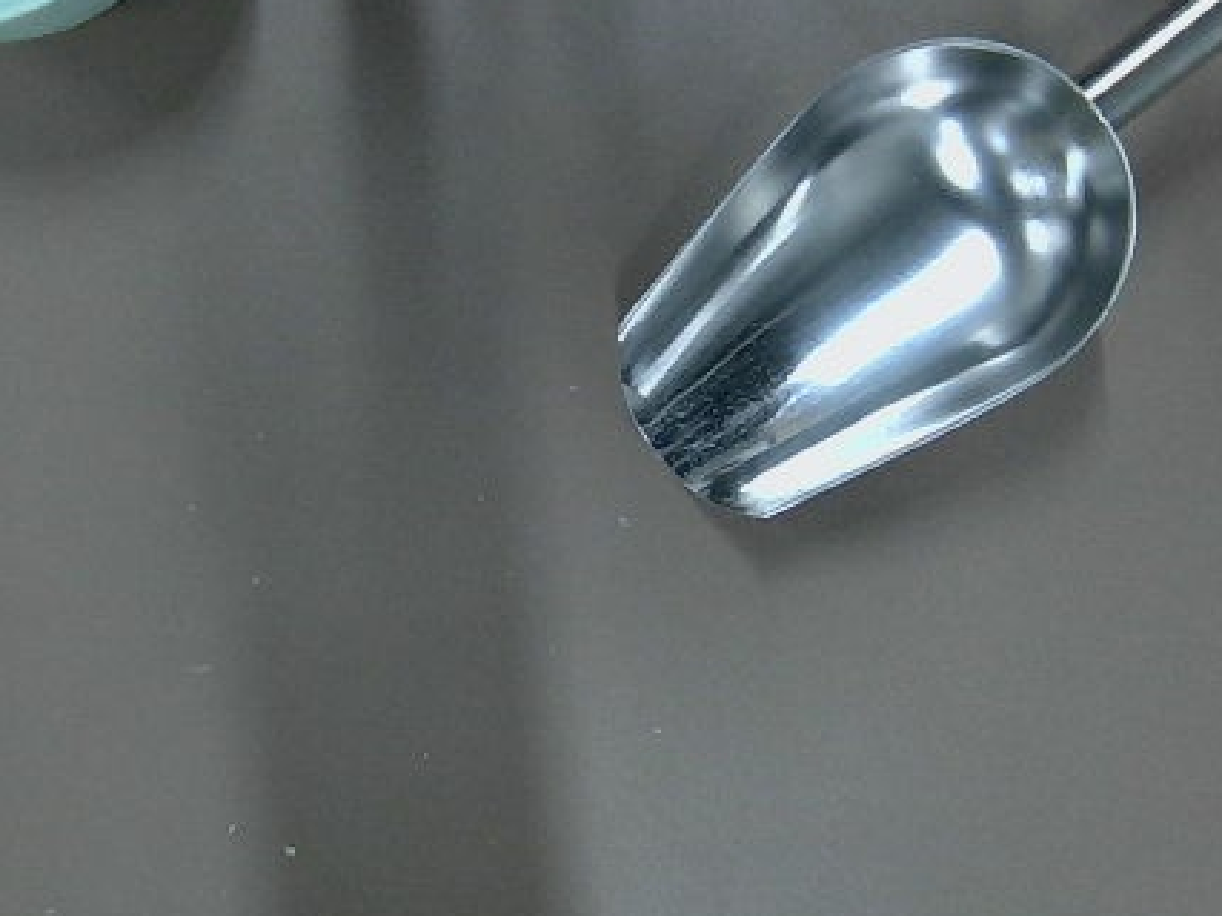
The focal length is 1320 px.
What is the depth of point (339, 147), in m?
0.416
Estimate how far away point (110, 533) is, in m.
0.419
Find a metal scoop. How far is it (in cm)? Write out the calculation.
Location: (925, 247)
Endpoints: (918, 44), (1129, 254)
Apparent span = sqrt((1129 - 918)^2 + (254 - 44)^2) = 298 px
True span ≈ 8.1 cm
Distance = focal length * true span / apparent span = 1320 * 8.1 / 298 = 35.9 cm
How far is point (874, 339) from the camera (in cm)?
37.3
